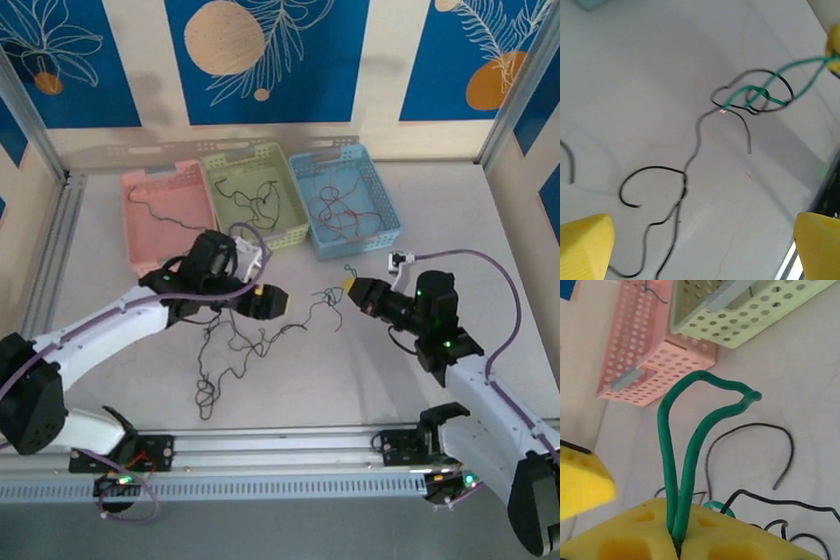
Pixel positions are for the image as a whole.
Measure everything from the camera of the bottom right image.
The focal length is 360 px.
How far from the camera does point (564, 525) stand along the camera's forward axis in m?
0.792

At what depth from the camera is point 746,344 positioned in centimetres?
40.1

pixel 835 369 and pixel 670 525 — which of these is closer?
pixel 670 525

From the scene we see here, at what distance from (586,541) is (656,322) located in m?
0.606

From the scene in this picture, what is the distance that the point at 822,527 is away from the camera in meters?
0.266

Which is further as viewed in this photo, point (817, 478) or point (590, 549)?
point (817, 478)

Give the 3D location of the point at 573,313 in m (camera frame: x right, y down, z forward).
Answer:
(-0.304, -0.256, 0.817)

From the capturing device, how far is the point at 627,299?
0.624 metres

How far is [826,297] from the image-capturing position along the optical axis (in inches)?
12.54

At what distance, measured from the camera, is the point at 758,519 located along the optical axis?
1.040 ft

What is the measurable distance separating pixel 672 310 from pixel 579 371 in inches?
19.80

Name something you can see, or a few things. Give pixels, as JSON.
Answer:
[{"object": "green cable", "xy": [695, 438]}]

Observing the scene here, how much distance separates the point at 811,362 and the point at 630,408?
0.391 m

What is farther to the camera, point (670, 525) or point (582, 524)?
point (582, 524)

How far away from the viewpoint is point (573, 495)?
0.254 metres

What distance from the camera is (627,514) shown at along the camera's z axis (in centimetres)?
8.3

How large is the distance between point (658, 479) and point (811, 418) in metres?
0.247

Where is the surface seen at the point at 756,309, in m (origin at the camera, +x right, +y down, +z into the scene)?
(0.054, -0.107, 0.342)
